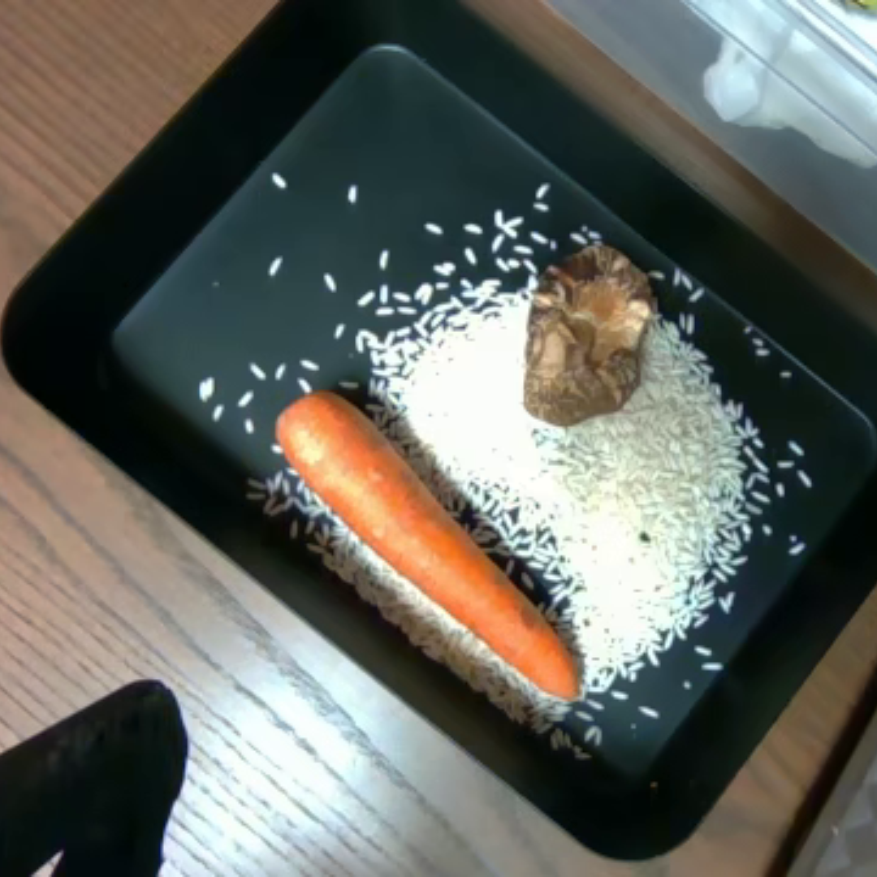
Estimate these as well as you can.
How far do the fingertips need to slide left or right to match up with the carrot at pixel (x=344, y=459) (inches)? Answer: 2.7 in left
In this picture, how far from the camera is the carrot (inches)? Answer: 10.0 in
Looking at the gripper, is the black tray at pixel (x=149, y=308) off to its left or its right? Answer: Left
how far do the fingers have to go forward to get to the black tray at pixel (x=149, y=308)
(in inches) Answer: 8.1 in
